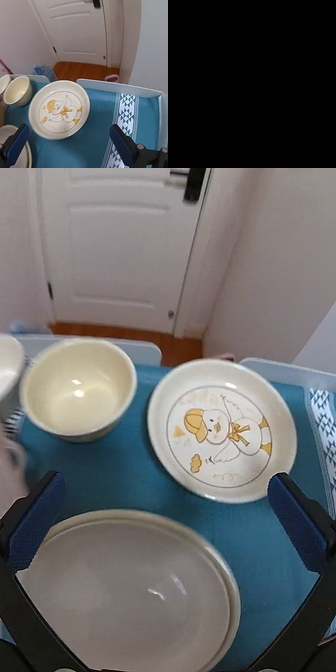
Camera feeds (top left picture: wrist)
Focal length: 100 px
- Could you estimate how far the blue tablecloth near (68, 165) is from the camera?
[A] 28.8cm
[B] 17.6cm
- [B]
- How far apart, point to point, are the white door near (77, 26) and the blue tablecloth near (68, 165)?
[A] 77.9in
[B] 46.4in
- [B]
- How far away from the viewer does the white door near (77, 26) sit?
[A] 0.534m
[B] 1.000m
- [B]
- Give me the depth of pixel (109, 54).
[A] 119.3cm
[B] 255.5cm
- [A]
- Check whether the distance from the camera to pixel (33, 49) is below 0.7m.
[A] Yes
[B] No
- [B]
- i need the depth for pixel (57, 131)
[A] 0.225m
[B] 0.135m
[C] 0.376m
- [A]
